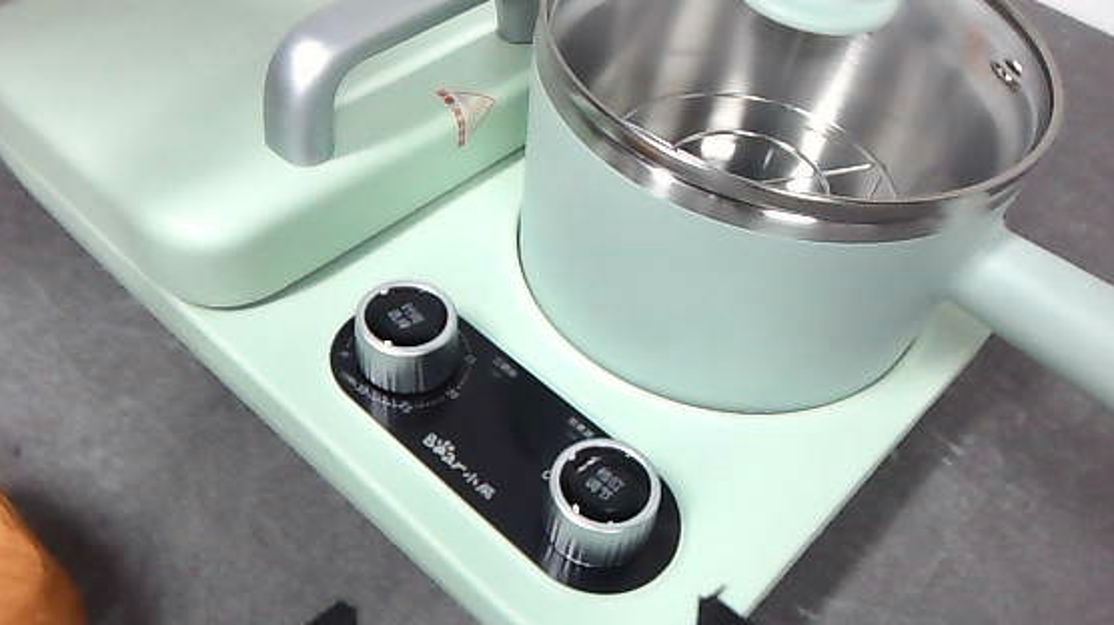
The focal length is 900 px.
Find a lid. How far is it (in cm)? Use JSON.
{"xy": [764, 141], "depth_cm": 33.0}
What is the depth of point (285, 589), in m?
0.309
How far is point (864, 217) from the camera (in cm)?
23.4
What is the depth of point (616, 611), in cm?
25.5
